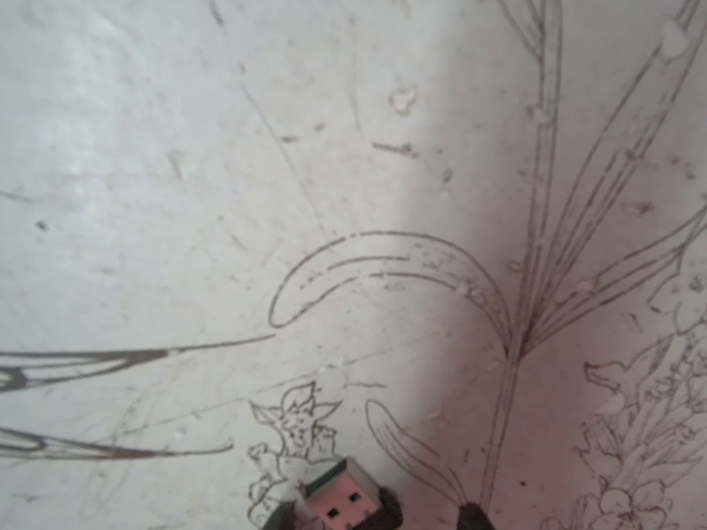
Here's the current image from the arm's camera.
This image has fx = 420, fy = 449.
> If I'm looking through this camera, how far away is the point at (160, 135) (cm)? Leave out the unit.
6.9
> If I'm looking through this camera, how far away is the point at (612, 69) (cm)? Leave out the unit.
7.0
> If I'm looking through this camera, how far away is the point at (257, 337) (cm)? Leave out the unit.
8.1
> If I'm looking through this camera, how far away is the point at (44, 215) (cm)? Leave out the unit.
7.1
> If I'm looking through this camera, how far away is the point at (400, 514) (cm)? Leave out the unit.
9.5
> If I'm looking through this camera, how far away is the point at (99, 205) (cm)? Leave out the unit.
7.1
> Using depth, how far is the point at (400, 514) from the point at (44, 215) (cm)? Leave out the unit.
9.0
